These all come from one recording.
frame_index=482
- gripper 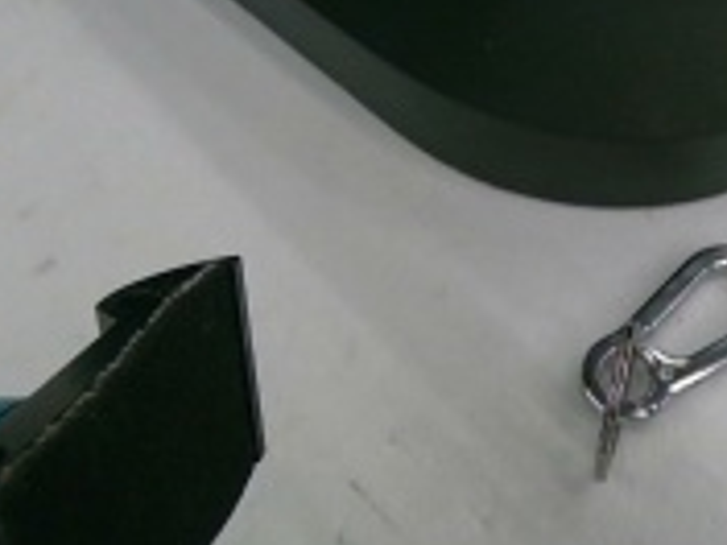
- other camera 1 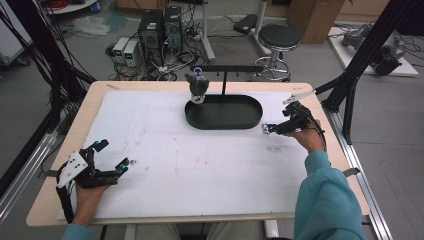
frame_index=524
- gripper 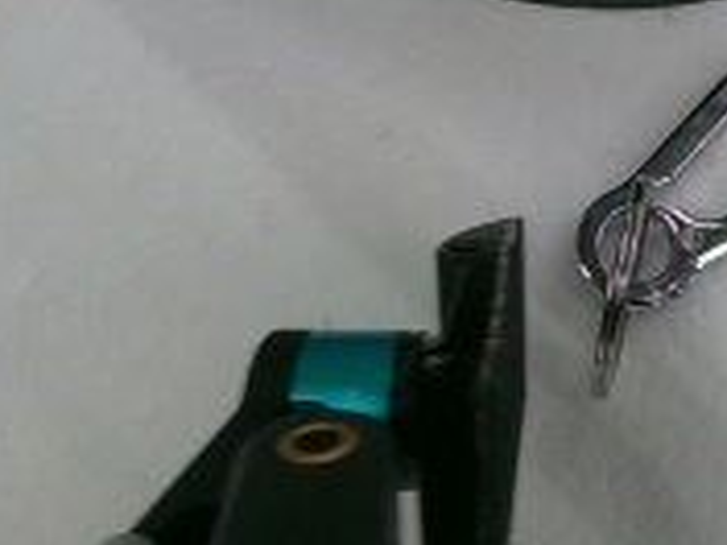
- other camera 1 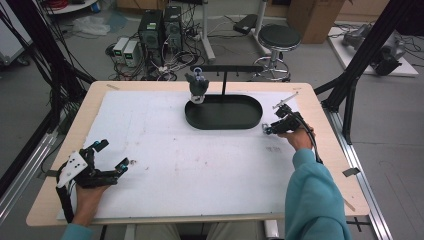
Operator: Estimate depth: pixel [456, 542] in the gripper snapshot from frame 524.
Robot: It's 76 mm away.
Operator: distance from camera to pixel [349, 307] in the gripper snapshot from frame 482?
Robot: Estimated at 192 mm.
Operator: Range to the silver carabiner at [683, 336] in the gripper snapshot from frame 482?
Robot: Approximately 175 mm.
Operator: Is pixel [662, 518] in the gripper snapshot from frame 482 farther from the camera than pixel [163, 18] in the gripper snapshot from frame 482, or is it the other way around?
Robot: Looks like pixel [163, 18] in the gripper snapshot from frame 482.
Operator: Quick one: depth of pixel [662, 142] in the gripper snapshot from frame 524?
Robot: Around 127 mm.
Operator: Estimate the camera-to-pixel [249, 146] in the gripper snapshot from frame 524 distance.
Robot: Pixel [249, 146] in the gripper snapshot from frame 524 sits about 146 mm away.
